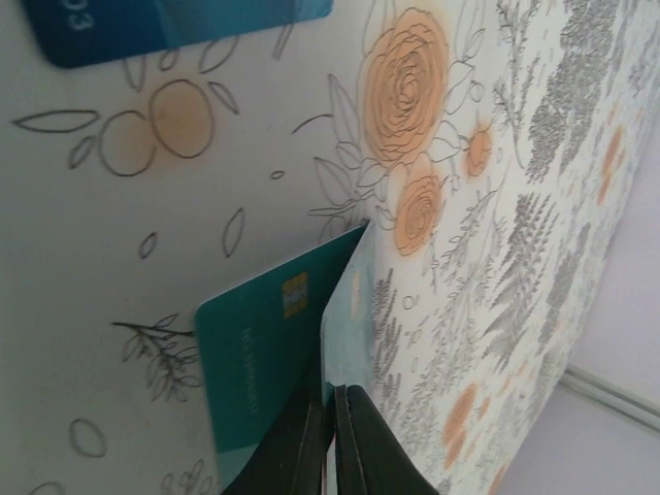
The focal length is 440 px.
[request] What's the depth of the spot at pixel 546,171 in this frame?
1. 482 millimeters 2. 232 millimeters
[reply] 2
[request] How much distance separates the camera from the spot at pixel 54,242?
1. 63 millimeters 2. 44 millimeters
[reply] 1
[request] how about the spot at pixel 626,396, is it farther than 300 millimeters from the camera
1. Yes 2. No
[reply] 1
[request] Please tell me the depth of the spot at pixel 586,312 as seen from the camera.
1. 577 millimeters 2. 333 millimeters
[reply] 1
[request] What's the range from the camera to the spot at pixel 448,121?
1. 894 millimeters 2. 136 millimeters 3. 255 millimeters 4. 477 millimeters
[reply] 2
[request] How far back from the lens is the spot at pixel 60,169?
1. 106 millimeters 2. 328 millimeters 3. 186 millimeters 4. 60 millimeters
[reply] 4
